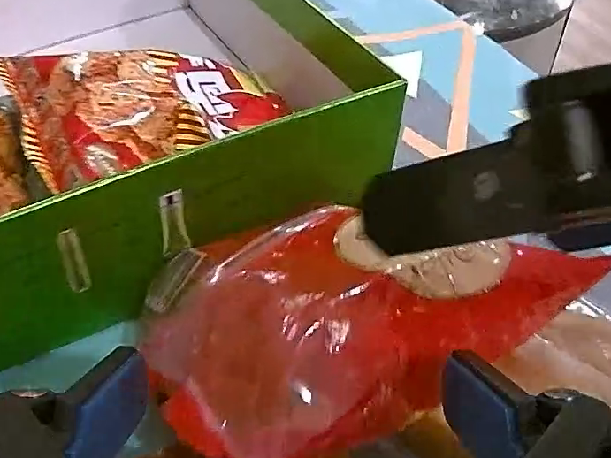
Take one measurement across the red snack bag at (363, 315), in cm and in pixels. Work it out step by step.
Real size ~ 10.9 cm
Edge pixels: (164, 396), (535, 246)
Size in pixels = sqrt((535 - 164)**2 + (396 - 246)**2) = 400 px
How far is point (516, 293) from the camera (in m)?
0.16
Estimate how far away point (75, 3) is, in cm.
35.9
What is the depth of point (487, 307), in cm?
16.2
